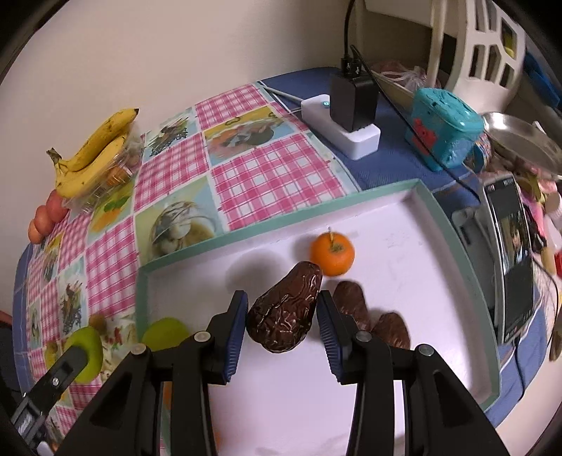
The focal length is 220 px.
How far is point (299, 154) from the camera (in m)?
0.226
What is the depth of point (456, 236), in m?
0.136
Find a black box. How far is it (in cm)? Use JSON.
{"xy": [354, 97], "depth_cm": 16.3}
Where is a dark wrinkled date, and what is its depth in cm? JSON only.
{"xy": [280, 317], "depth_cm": 10.0}
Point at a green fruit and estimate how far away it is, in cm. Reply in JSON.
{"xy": [167, 333], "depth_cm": 14.0}
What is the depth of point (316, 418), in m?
0.123
